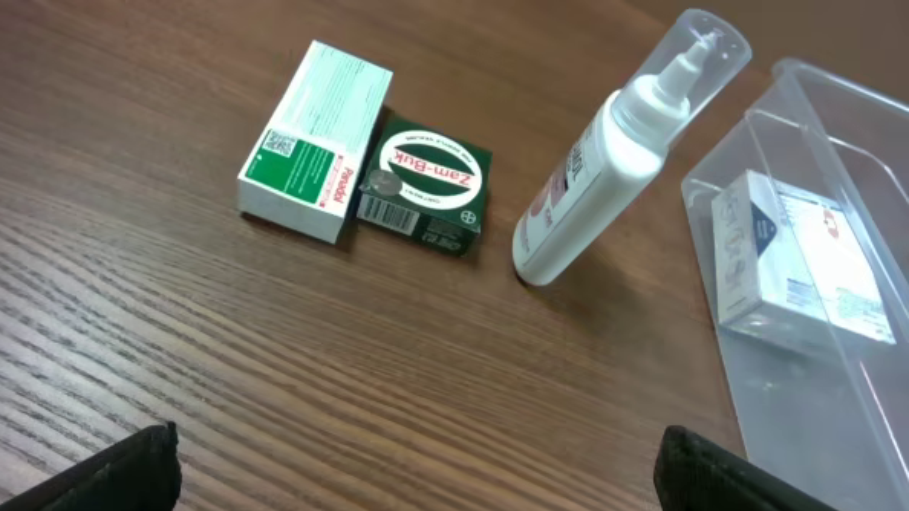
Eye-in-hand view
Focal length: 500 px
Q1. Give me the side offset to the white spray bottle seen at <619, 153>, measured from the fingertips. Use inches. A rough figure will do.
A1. right 3 inches

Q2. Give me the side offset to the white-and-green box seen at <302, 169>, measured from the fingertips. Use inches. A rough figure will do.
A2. left 2 inches

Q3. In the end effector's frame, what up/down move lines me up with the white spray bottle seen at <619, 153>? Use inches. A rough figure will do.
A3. up 1 inch

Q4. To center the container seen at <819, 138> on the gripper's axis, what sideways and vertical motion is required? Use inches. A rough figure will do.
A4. right 8 inches and up 1 inch

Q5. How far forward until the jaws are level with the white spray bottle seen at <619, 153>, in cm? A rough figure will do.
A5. 13 centimeters

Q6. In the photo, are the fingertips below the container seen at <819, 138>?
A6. yes

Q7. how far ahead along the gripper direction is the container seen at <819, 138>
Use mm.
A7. 191 millimeters

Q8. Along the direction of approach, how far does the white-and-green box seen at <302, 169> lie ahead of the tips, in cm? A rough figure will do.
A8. 16 centimeters

